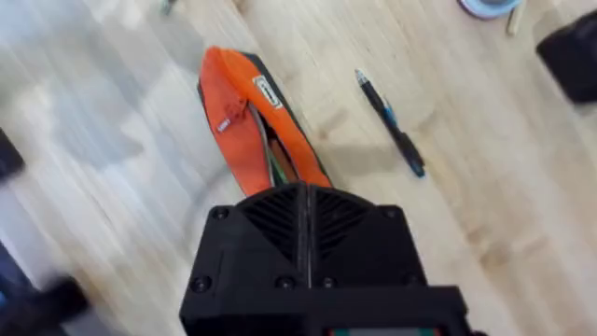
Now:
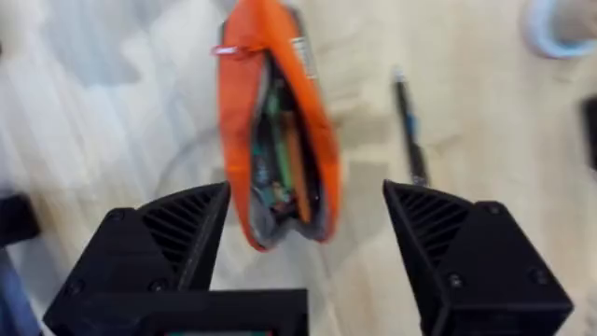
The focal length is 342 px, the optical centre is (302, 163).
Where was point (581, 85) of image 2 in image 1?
[532, 33]
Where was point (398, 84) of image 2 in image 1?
[363, 85]
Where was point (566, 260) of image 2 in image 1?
[584, 197]
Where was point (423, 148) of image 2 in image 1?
[407, 133]
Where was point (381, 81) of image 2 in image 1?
[348, 87]
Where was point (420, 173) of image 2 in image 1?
[412, 156]
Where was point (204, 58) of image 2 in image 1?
[190, 116]
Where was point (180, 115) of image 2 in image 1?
[184, 169]
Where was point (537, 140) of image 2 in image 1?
[511, 94]
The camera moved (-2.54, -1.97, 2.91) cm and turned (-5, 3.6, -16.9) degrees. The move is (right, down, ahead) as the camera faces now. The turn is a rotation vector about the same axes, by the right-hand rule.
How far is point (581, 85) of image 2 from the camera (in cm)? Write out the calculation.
Match in image 1: (532, 33)
Lens distortion: small
Corrected for the turn = (532, 33) rotated by (5, -3.6, 16.9) degrees = (539, 74)
Parallax in x = 539 - 581 = -42 px
Pixels from centre = 539 - 302 = 237 px
Depth = (focal length × move right - pixels from centre × move ahead) / parallax = (342 × (-2.54) - 237 × 2.91) / (-42) = (-868.68 - 689.67) / (-42) = -1558.35 / (-42) = 37.1 cm
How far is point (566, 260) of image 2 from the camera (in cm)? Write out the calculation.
Match in image 1: (584, 197)
Lens distortion: small
Corrected for the turn = (584, 197) rotated by (5, -3.6, 16.9) degrees = (530, 239)
Parallax in x = 530 - 566 = -36 px
Pixels from centre = 530 - 302 = 228 px
Depth = (focal length × move right - pixels from centre × move ahead) / parallax = (342 × (-2.54) - 228 × 2.91) / (-36) = (-868.68 - 663.48) / (-36) = -1532.16 / (-36) = 42.6 cm
